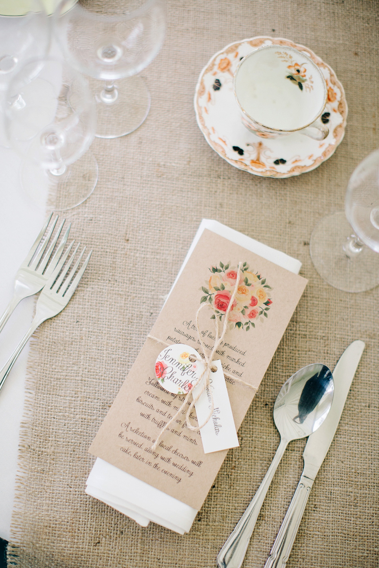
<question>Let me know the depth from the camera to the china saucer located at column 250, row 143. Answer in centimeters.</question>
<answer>45.0 centimetres</answer>
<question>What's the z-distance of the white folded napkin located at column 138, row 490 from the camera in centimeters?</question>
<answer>36.6 centimetres</answer>
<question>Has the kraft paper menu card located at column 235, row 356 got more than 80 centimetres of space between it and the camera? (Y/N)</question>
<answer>N</answer>
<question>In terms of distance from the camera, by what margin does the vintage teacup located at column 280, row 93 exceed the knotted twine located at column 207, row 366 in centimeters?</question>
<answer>6.8 centimetres</answer>
